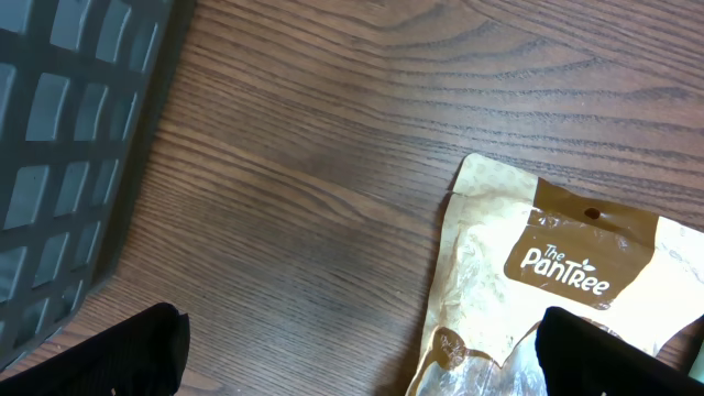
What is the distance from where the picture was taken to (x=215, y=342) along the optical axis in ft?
0.83

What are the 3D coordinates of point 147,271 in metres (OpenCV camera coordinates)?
(-0.147, 0.051, 0.253)

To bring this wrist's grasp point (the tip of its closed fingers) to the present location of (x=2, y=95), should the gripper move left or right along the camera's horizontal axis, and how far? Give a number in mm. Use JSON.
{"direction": "left", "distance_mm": 116}

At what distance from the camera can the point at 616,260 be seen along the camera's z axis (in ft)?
0.67

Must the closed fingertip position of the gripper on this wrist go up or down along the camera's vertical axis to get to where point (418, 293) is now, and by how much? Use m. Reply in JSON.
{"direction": "down", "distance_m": 0.028}

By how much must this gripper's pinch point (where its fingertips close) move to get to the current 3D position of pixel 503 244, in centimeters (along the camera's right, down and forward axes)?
(8.6, -0.8, 10.9)

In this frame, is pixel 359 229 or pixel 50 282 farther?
pixel 359 229

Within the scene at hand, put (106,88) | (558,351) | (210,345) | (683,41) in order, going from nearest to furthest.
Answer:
1. (558,351)
2. (106,88)
3. (683,41)
4. (210,345)

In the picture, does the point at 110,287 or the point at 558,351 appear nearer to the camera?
the point at 558,351

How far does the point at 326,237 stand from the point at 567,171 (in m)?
0.16

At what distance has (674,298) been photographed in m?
0.21

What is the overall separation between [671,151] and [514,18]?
0.401 feet

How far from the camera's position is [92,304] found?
26.1 cm

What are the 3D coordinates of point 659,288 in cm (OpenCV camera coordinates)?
(17.7, 5.2, 20.4)

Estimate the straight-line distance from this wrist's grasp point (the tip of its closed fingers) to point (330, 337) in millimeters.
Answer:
162

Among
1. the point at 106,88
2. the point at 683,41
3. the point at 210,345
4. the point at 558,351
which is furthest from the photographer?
the point at 210,345

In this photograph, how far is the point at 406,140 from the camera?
224 mm

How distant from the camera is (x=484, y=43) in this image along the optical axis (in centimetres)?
21.3

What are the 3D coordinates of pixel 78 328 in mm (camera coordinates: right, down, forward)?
(-206, 97, 264)

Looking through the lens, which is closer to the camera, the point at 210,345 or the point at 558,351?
the point at 558,351

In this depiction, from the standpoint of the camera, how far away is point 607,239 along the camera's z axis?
201 mm

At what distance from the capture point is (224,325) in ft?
0.83

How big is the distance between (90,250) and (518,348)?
253 mm

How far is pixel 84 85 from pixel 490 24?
0.21m

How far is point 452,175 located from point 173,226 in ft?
0.63

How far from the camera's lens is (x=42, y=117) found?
13.5 centimetres
